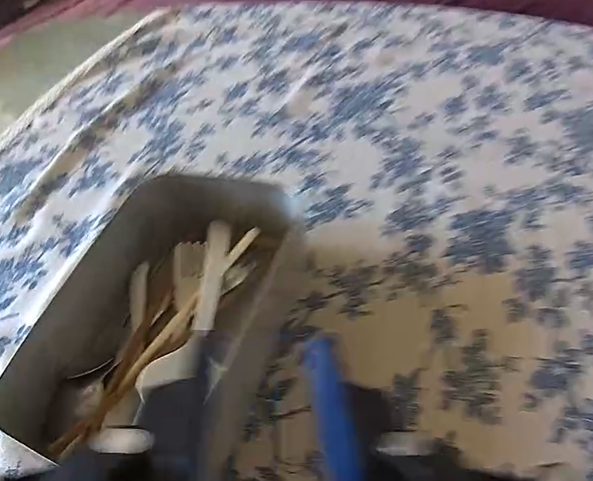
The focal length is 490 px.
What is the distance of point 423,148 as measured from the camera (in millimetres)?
409

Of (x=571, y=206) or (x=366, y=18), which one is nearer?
(x=571, y=206)

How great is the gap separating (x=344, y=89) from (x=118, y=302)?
12.47 inches

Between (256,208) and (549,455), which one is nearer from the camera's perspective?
(549,455)

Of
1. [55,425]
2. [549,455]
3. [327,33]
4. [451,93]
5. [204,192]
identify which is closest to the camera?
[549,455]

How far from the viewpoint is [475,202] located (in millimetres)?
356

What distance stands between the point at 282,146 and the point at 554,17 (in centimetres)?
80.1

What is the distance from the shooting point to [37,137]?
1.697 ft

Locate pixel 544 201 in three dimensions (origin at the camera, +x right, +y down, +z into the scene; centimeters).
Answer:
(19.3, -2.9, 34.7)

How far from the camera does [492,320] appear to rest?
28.4cm

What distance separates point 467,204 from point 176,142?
27.7 cm

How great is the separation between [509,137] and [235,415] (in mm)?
335

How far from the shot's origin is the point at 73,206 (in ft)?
1.36

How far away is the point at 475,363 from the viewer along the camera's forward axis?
265mm

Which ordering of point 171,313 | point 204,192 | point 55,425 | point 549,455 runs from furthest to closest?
point 204,192 → point 171,313 → point 55,425 → point 549,455

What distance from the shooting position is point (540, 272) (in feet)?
1.00

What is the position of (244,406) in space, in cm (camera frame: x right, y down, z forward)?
(-2.7, 8.8, 25.1)

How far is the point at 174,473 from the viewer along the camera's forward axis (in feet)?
0.28

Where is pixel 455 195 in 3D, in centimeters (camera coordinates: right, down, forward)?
(12.3, -3.4, 36.5)

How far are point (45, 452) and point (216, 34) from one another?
0.59 m

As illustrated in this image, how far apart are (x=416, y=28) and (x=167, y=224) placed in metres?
0.44

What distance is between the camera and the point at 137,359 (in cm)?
28.1

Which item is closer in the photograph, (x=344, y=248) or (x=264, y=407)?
(x=264, y=407)
